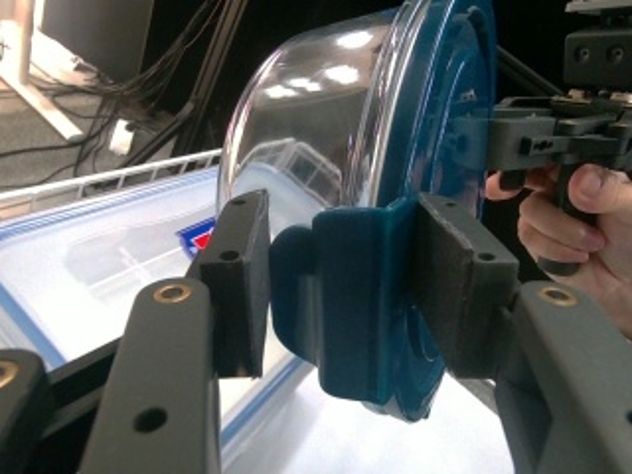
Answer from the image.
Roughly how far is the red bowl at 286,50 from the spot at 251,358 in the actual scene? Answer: not in view
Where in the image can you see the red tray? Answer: not found
